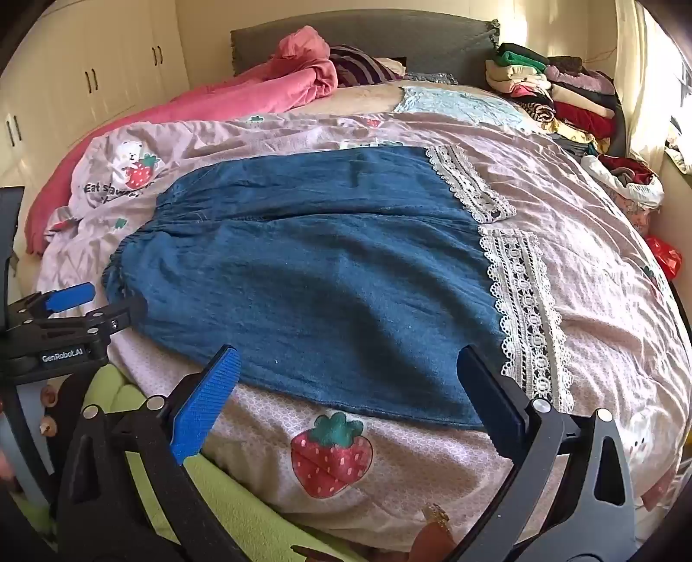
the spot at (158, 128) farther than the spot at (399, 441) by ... 31.5 cm
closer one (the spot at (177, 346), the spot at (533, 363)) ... the spot at (533, 363)
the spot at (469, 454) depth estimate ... 12.7 cm
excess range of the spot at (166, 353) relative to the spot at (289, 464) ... 4.9 cm
